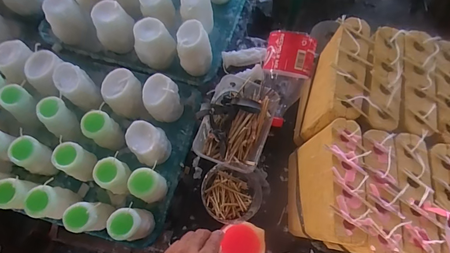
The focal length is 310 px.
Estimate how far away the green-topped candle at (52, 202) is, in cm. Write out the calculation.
Opposite edges: (24, 199), (81, 199)
Actual span ≈ 10.5 cm
Apparent span = 81 - 24 = 57 px
Depth = focal length · actual span / apparent span = 310 · 10.5 / 57 = 57.1 cm
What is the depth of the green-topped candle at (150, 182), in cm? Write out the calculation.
Opposite edges: (139, 168), (155, 201)
Actual span ≈ 7.1 cm
Apparent span = √((155 - 139)² + (201 - 168)²) = 37 px
Depth = focal length · actual span / apparent span = 310 · 7.1 / 37 = 59.5 cm
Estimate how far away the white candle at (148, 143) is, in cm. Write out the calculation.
Opposite edges: (126, 143), (170, 143)
Actual span ≈ 8.9 cm
Apparent span = 170 - 126 = 44 px
Depth = focal length · actual span / apparent span = 310 · 8.9 / 44 = 62.7 cm
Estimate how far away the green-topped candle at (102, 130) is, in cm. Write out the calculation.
Opposite edges: (83, 115), (124, 144)
Actual span ≈ 9.9 cm
Apparent span = √((124 - 83)² + (144 - 115)²) = 50 px
Depth = focal length · actual span / apparent span = 310 · 9.9 / 50 = 61.4 cm
